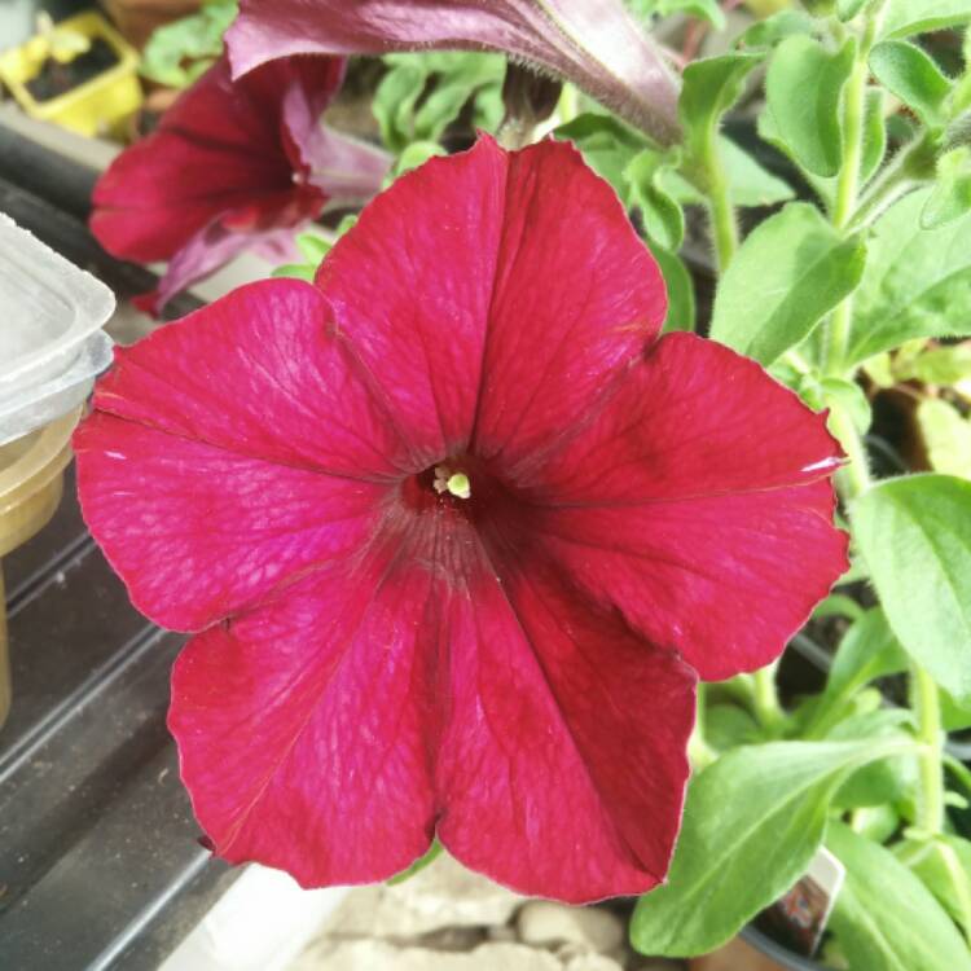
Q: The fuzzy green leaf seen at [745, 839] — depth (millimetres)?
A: about 261 millimetres
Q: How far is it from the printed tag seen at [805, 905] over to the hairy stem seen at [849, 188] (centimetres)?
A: about 11.5 centimetres
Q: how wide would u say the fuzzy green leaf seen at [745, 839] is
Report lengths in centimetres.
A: about 2.0 centimetres
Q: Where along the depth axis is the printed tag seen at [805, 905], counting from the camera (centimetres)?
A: about 28.2 centimetres
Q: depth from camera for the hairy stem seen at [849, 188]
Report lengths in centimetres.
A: about 23.8 centimetres
